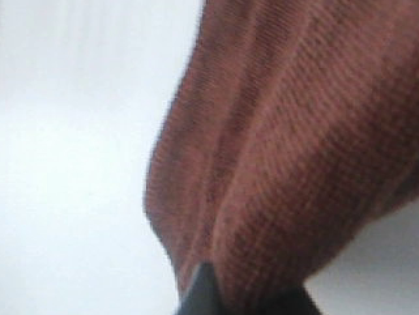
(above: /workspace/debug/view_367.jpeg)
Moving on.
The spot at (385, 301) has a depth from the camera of 20 cm.
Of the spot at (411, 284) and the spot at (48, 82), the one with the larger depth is the spot at (48, 82).
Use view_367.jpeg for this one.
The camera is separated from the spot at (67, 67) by 32 cm.
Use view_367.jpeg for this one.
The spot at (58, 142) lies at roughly 34 cm from the camera.
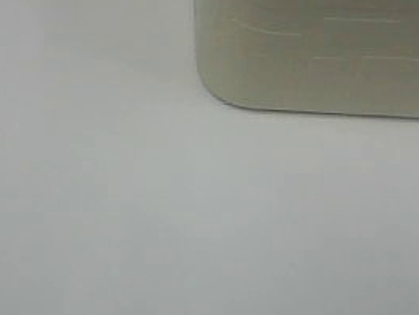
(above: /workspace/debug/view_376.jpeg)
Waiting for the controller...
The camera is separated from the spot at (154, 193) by 40 cm.
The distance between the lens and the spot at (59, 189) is 39 cm.
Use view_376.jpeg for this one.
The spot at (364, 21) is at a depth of 36 cm.
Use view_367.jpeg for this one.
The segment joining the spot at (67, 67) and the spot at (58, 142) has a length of 4 cm.
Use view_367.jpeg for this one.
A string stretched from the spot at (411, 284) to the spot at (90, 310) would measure 19 cm.
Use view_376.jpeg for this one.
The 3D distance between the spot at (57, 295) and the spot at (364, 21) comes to 18 cm.
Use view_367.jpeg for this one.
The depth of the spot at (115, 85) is 30 cm.
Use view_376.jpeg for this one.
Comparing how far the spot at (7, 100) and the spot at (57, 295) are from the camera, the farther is the spot at (7, 100).
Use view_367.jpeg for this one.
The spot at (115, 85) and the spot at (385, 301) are 15 cm apart.
